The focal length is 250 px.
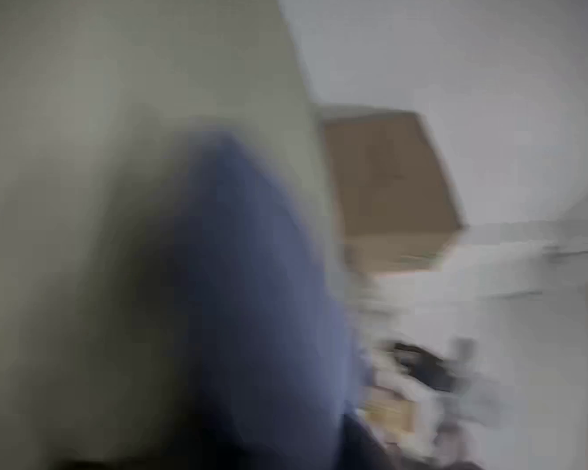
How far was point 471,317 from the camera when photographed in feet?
9.88

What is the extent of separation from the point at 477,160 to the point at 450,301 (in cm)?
261.5

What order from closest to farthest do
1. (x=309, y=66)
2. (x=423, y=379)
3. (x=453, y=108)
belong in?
(x=423, y=379), (x=309, y=66), (x=453, y=108)

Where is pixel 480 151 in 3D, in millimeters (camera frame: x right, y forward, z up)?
(1087, 1187, 526)

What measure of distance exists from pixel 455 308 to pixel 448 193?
310.2cm

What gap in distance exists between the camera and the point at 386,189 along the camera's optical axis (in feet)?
3.12

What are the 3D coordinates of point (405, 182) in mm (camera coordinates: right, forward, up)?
(445, 948, 219)

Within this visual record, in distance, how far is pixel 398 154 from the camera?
1009 mm

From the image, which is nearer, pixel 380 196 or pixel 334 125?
pixel 380 196

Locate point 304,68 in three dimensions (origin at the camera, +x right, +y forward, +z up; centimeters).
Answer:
(5.1, 85.2, 65.1)

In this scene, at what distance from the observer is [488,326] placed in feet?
9.43

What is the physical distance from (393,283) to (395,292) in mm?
221

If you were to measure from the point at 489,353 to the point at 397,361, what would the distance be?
3.91 metres

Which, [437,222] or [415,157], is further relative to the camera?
[415,157]

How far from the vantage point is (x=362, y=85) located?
93.1cm

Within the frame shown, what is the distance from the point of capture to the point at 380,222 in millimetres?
904

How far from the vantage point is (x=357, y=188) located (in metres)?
0.98

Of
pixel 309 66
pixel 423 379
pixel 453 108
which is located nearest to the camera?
pixel 423 379

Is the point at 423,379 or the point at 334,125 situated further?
the point at 334,125

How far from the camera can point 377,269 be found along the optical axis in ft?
3.91

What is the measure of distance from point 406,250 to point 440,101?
0.72m

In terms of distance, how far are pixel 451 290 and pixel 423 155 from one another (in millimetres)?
2821

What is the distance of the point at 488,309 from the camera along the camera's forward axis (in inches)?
118.05
